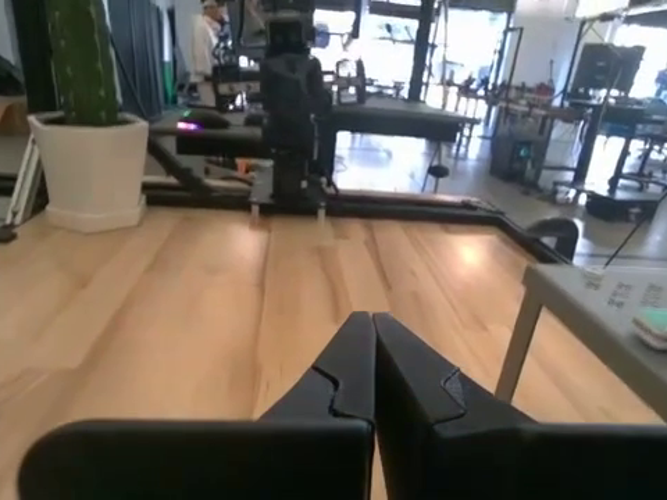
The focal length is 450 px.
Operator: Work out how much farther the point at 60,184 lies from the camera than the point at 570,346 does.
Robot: Something like 12.5 cm.
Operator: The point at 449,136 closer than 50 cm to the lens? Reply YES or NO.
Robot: NO
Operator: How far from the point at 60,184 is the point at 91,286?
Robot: 18.9 cm
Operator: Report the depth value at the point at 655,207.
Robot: Somewhere near 385.3 cm.
